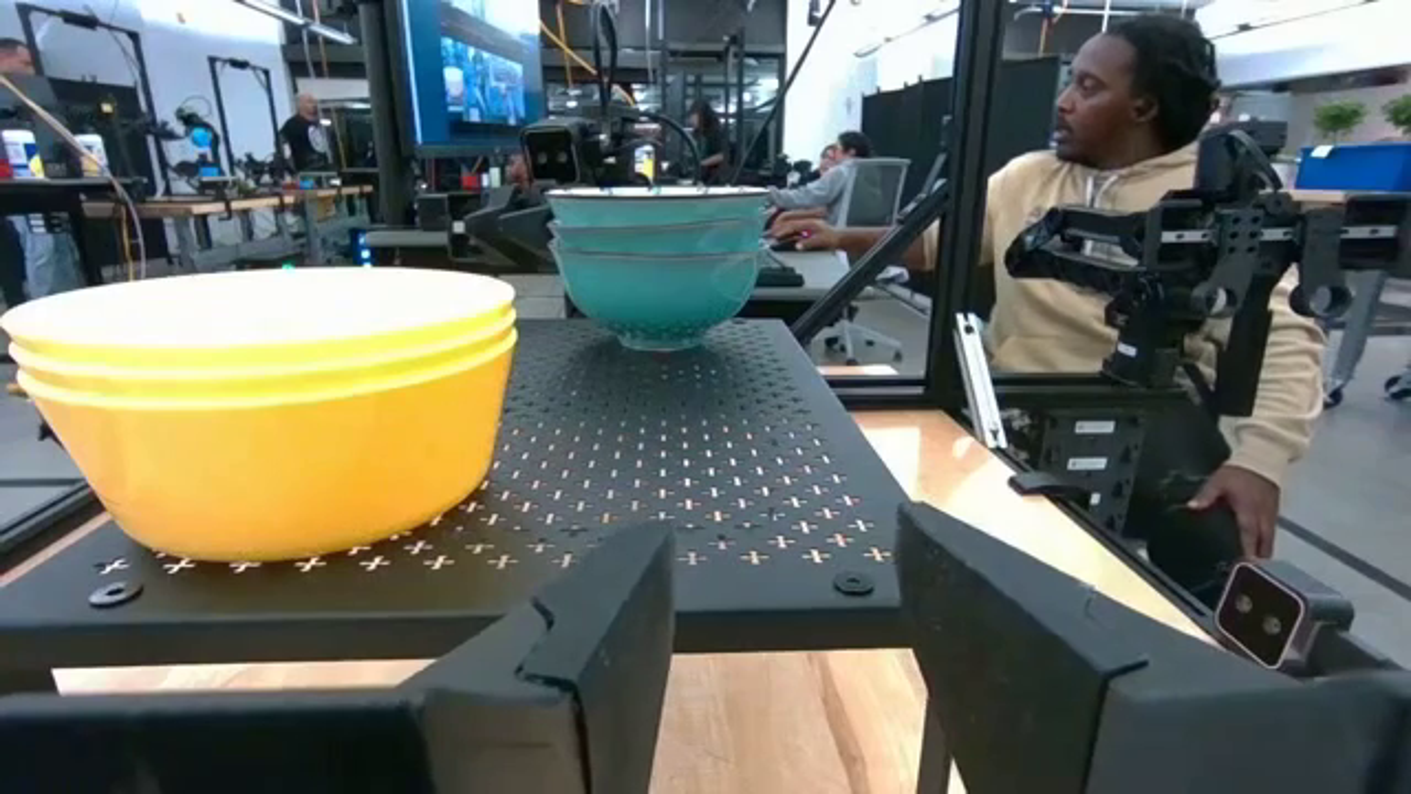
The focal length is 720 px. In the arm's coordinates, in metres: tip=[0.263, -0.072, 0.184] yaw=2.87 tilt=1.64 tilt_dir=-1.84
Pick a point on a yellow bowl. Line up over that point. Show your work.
Yellow bowl: at (256, 477)
Spot straight below the gripper: (761, 769)
Gap right in the picture ≈ -0.115 m
Gap up in the picture ≈ 0.053 m
Picture right, in the arm's axes = (cos(yaw), sin(yaw)) = (cos(2.87), sin(2.87)) = (-0.963, 0.268)
Picture up, in the arm's axes = (-sin(yaw), cos(yaw)) = (-0.268, -0.963)
Move = gap right × picture right + gap up × picture up = -0.115 × (-0.963, 0.268) + 0.053 × (-0.268, -0.963) = (0.097, -0.082) m
Target = tip + move = (0.263, -0.072) + (0.097, -0.082) = (0.360, -0.154) m
Distance to move = √(0.097² + (-0.082)²) = 0.127 m
Lined up already (within 0.02 m)? 0.127 ≥ 0.02, so no
